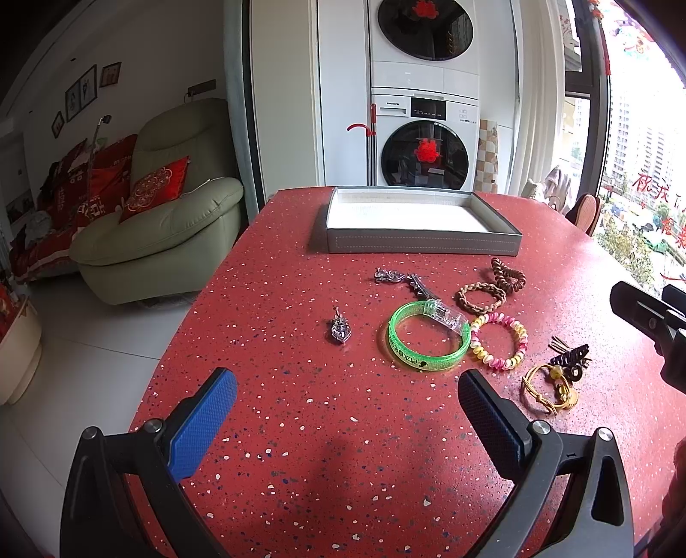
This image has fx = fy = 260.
- the surface at 332,274 ↔ the surface at 505,197 distance: 57.6 cm
- camera proximity the surface at 273,224 vs the surface at 463,448: the surface at 463,448
- estimated depth of the surface at 527,226: 44.3 cm
- the surface at 119,274 range from camera: 89.3 cm
- camera range to the surface at 332,274: 31.8 cm
- camera depth of the surface at 489,486: 12.1 cm
